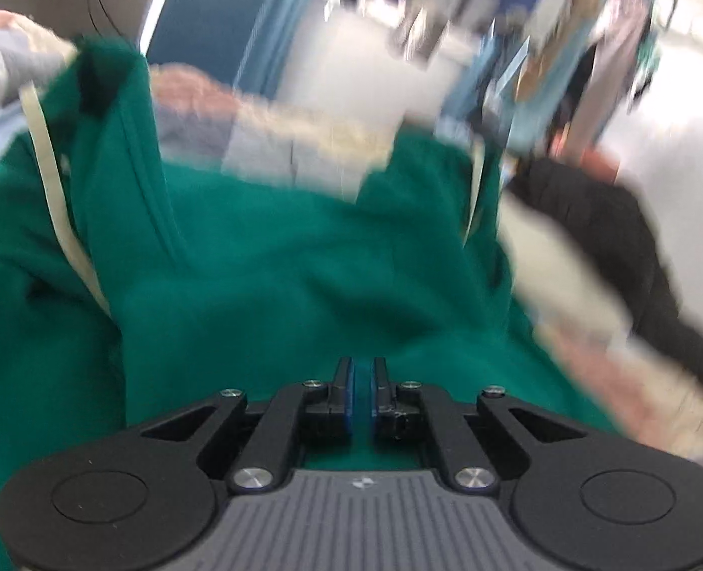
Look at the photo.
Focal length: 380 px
| farther of the surface at (559, 310) and the surface at (347, 40) | the surface at (347, 40) |
| the surface at (677, 279) observed depth | 1.47 meters |
| the surface at (258, 478) depth value | 0.06 meters |
| line length the surface at (542, 41) to the surface at (258, 478) | 1.56 meters |
| depth to the surface at (74, 486) | 0.05 meters |
| depth to the surface at (225, 57) | 1.08 meters |
